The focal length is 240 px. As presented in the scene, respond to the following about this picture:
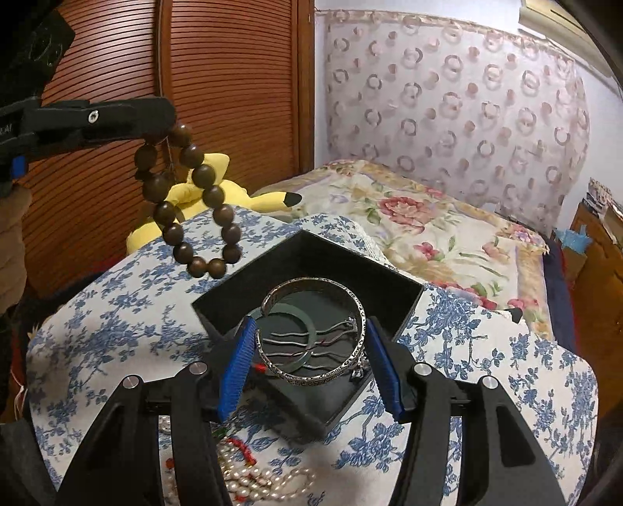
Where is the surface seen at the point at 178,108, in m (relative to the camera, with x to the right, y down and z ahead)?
(-0.463, -0.544, 0.621)

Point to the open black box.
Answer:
(405,308)

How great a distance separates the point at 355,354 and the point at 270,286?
0.442 ft

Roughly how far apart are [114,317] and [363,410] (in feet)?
0.950

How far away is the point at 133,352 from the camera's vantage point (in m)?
0.184

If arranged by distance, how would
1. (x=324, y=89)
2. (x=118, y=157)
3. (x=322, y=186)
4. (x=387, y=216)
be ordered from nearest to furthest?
(x=118, y=157)
(x=387, y=216)
(x=322, y=186)
(x=324, y=89)

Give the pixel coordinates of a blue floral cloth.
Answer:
(506, 370)

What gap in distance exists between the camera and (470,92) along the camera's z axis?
112.7 cm

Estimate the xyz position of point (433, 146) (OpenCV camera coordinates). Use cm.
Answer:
(98.2, -92.4, 156.9)

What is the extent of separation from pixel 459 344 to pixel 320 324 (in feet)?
0.454

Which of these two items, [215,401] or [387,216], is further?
[387,216]

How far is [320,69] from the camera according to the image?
5.453ft

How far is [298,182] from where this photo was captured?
1.097 m

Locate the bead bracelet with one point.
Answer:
(191,206)

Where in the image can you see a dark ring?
[308,323]

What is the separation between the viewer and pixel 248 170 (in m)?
1.038

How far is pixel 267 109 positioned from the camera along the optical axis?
0.960 metres

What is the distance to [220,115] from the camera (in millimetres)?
783

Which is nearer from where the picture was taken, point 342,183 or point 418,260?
point 418,260

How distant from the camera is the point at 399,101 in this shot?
151.2 centimetres

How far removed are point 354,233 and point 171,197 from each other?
0.566 m

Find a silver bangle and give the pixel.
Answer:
(360, 311)
